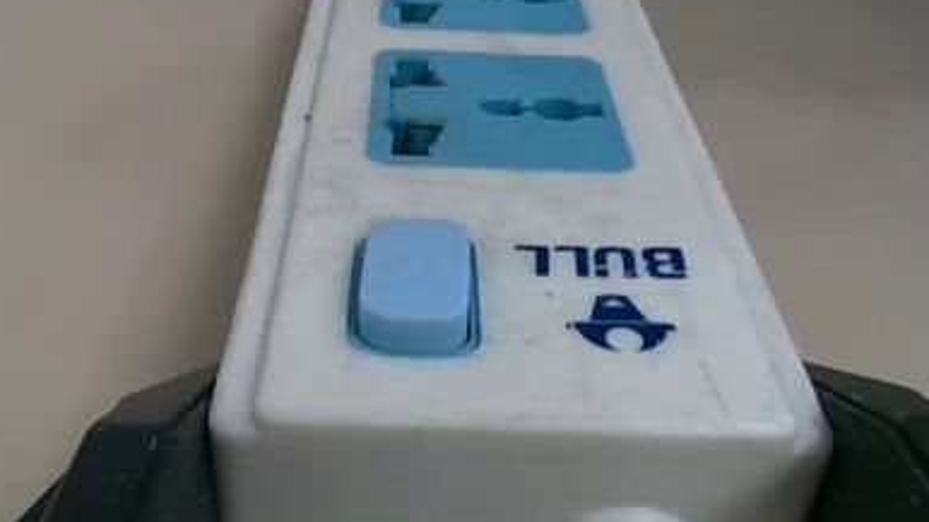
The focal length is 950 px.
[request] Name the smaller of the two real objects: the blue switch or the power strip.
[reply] blue switch
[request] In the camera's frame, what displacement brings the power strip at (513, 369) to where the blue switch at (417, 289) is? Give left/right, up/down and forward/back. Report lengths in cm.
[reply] 0.9 left, then 0.8 up, then 0.3 forward
